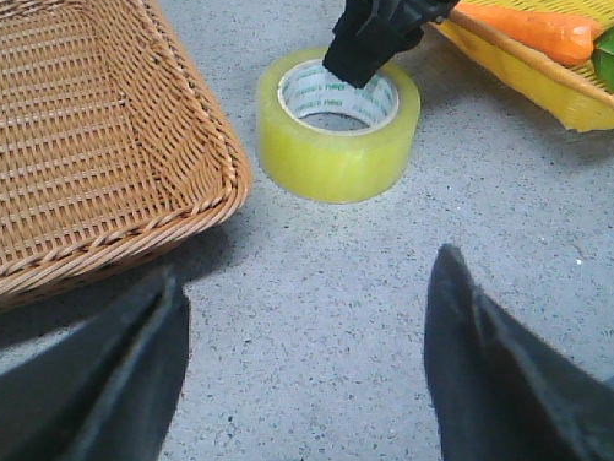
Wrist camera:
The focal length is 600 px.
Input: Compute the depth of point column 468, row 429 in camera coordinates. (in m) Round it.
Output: 0.10 m.
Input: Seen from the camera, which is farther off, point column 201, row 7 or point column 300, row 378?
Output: Point column 201, row 7.
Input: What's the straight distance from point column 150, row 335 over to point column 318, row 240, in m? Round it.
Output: 0.28 m.
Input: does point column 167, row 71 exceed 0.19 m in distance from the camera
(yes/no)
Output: Yes.
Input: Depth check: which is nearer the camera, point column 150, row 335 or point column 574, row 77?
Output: Point column 150, row 335.
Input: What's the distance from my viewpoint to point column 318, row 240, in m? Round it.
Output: 0.38 m.
